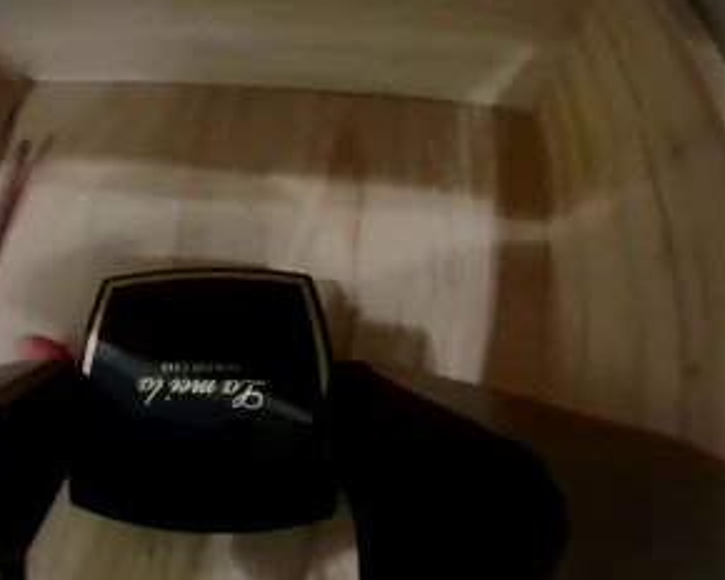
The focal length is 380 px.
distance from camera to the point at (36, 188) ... 12.5 centimeters
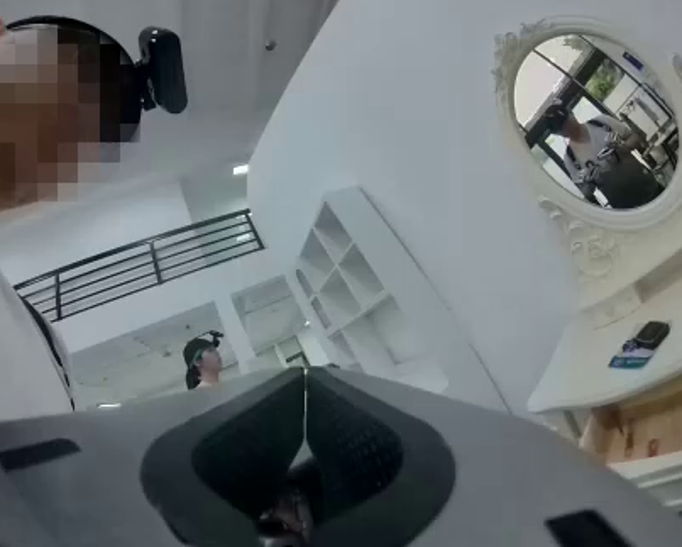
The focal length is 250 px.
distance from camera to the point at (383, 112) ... 114.1 centimeters
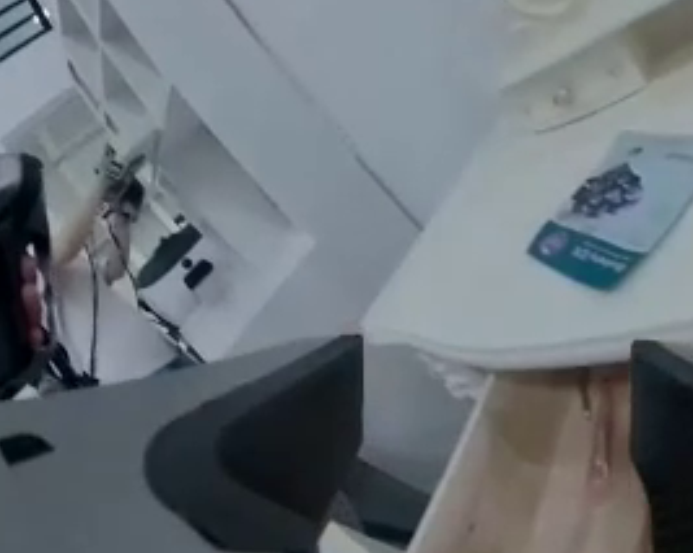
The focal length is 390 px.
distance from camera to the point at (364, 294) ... 105.2 centimeters
